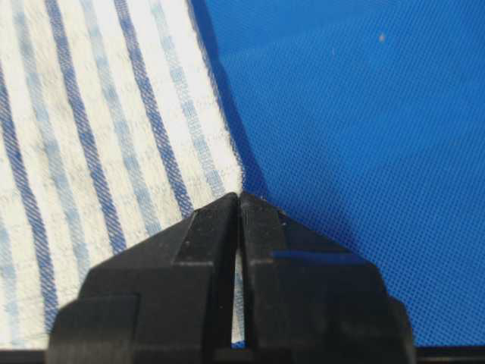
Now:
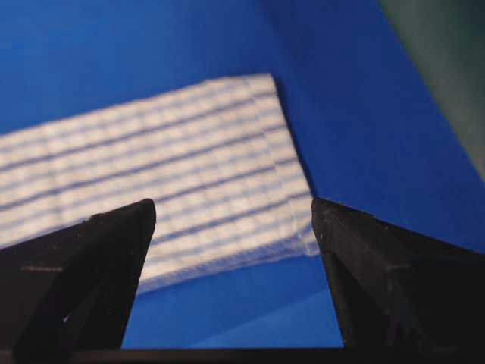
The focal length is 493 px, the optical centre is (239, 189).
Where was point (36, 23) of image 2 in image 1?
out of view
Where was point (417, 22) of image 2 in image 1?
out of view
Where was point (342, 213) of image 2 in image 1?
on the gripper
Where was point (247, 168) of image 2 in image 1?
out of view
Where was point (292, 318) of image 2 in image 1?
out of view
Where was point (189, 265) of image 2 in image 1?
out of view
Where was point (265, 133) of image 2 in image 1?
out of view
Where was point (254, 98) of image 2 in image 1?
out of view
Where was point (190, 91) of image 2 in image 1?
out of view
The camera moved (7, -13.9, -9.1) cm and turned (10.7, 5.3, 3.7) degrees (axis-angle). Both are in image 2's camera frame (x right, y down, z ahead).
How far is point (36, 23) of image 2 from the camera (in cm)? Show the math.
Match in image 1: out of view, so can't triangulate
Depth ~ 39.2 cm
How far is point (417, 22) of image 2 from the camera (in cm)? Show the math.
Match in image 1: out of view, so can't triangulate
Depth ~ 37.9 cm
